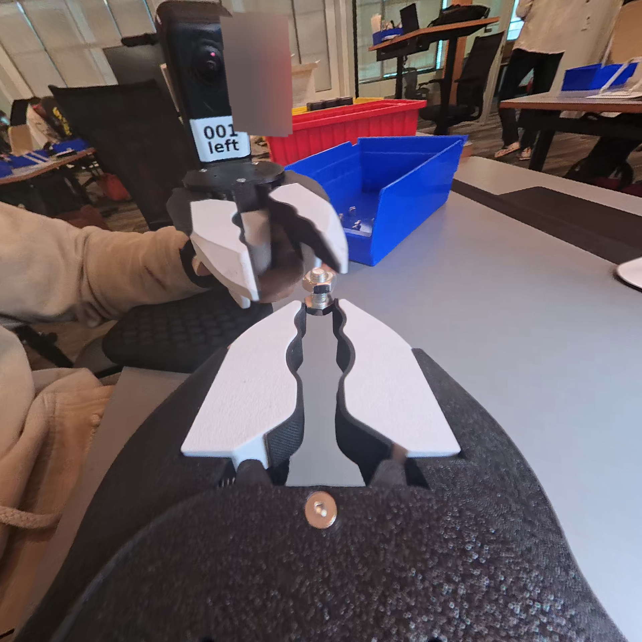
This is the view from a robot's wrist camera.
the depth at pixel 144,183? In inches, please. approximately 37.9 inches
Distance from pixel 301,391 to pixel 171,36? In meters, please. approximately 0.200 meters
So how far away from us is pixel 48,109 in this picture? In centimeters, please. approximately 315.4 centimeters
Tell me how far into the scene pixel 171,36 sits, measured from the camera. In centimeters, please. approximately 14.5 centimeters
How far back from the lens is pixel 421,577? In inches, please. approximately 1.6 inches
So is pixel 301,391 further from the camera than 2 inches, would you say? yes
